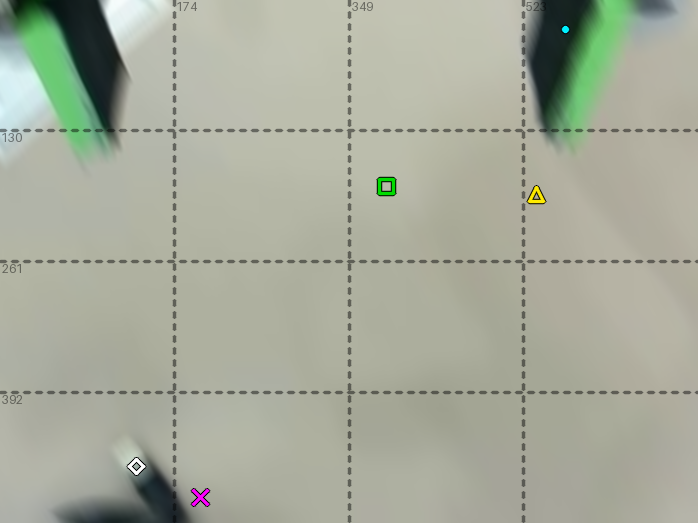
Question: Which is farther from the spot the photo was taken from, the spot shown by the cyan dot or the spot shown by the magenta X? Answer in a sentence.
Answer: Of the spot shown by the cyan dot and the spot shown by the magenta X, the one with the larger depth is the spot shown by the magenta X.

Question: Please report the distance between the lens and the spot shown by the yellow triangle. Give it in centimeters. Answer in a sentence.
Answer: Relative to the camera, the spot shown by the yellow triangle sits at a depth of 33.4 cm.

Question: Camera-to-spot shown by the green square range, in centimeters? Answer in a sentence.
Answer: From the lens, the spot shown by the green square is about 34.1 cm away.

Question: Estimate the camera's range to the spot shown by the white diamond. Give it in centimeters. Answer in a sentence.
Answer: The distance from the camera to the spot shown by the white diamond is 32.9 cm.

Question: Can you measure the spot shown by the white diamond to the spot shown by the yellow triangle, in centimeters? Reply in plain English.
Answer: Straight-line distance, the spot shown by the white diamond to the spot shown by the yellow triangle: 22.5 cm.

